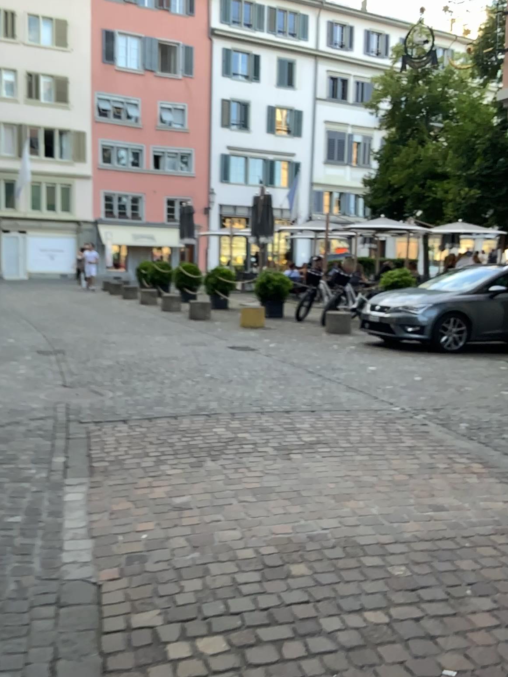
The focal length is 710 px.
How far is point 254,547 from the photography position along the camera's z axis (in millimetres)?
3131

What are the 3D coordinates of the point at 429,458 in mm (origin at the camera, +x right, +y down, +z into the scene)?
(1131, 775, 4576)

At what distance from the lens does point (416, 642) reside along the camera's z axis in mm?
2368

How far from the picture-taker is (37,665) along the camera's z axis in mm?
2261

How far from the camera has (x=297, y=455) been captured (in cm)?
464

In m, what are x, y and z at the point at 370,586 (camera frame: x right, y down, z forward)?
(0.45, 0.97, 2.76)

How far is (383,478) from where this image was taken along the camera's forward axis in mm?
4141

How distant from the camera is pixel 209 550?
3.10 meters

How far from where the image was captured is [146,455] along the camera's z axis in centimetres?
464

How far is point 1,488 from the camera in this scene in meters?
3.94

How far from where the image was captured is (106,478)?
13.6 ft

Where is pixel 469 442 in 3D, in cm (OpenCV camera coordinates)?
(151, 73, 499)

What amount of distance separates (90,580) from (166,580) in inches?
12.1

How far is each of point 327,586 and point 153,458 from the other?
6.69ft
